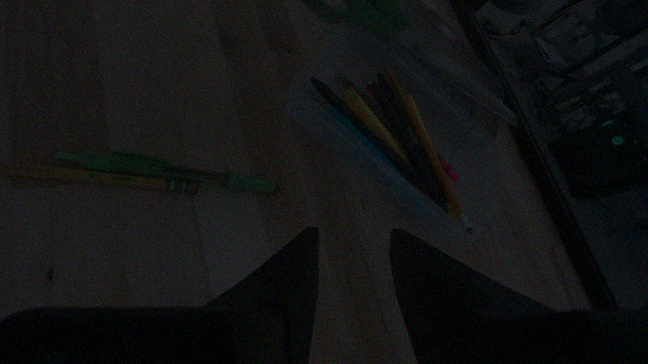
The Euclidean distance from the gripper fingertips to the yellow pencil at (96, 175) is 16.8 centimetres.
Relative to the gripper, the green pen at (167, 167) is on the left.
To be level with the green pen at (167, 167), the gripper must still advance 10.7 centimetres.
